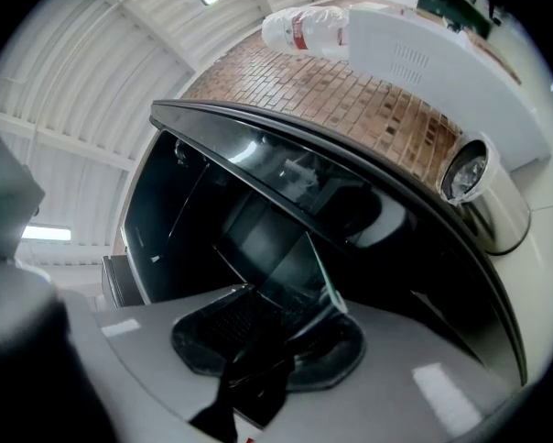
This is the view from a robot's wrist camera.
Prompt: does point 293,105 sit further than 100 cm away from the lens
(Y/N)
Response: N.

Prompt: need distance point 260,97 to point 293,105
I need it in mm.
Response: 216 mm.

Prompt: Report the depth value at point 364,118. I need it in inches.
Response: 21.0 in.

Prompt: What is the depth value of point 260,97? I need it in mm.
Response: 637 mm.

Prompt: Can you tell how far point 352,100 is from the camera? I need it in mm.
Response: 550 mm.

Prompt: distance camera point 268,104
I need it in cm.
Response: 62.3 cm.

